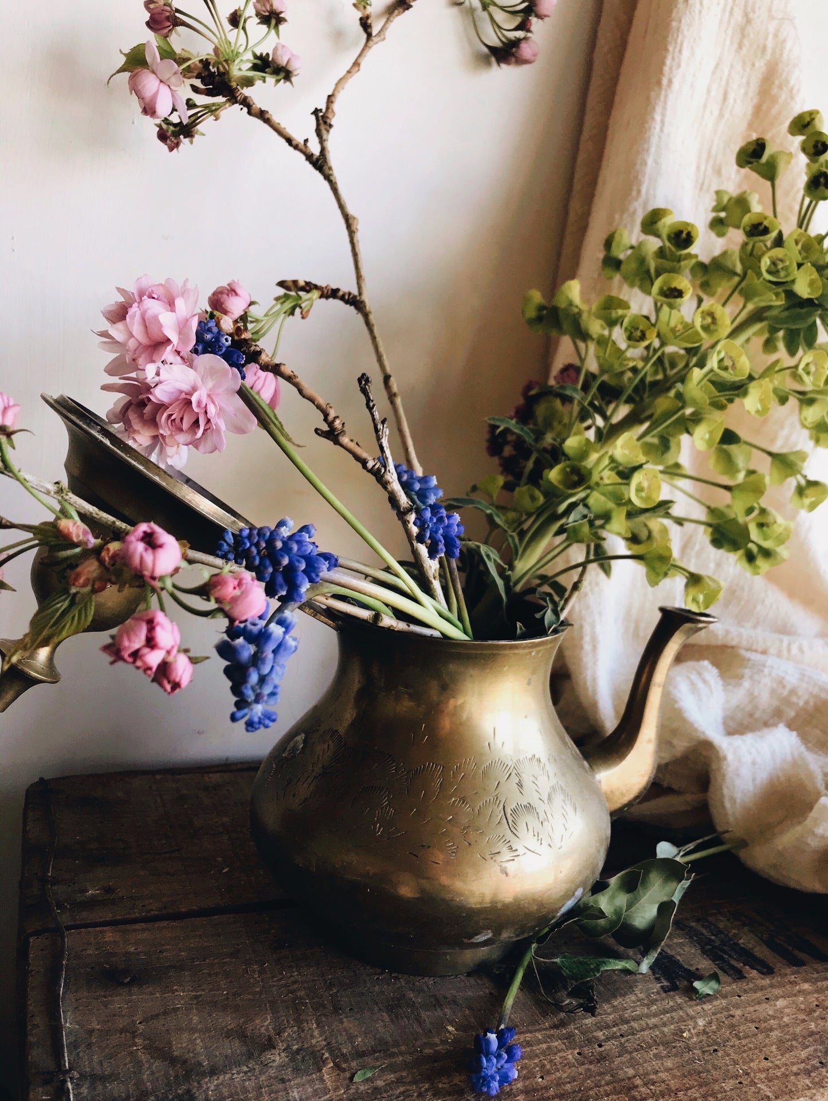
Question: Is it the teapot spout or the brass teapot that's farther from the camera?
Answer: the teapot spout

